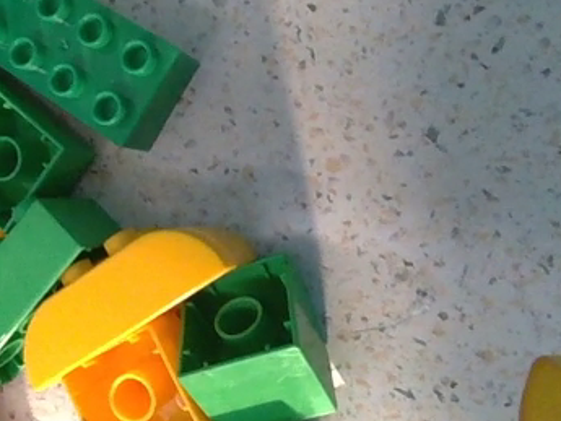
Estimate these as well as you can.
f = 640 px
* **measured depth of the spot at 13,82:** 0.189 m
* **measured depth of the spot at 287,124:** 0.182 m
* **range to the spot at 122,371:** 0.173 m
